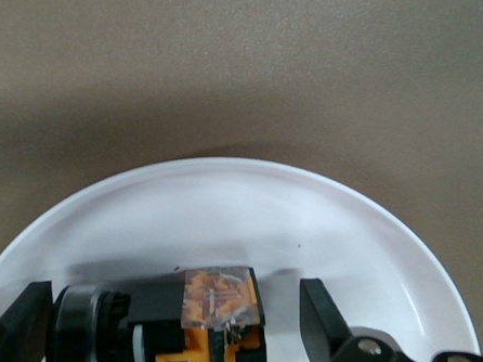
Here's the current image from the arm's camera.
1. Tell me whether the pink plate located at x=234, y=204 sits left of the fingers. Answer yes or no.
no
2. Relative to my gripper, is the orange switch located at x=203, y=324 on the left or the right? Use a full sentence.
The orange switch located at x=203, y=324 lies to the gripper's right.
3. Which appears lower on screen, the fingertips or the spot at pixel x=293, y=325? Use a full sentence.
The spot at pixel x=293, y=325 is lower in the picture.
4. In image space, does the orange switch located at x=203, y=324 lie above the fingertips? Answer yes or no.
No.
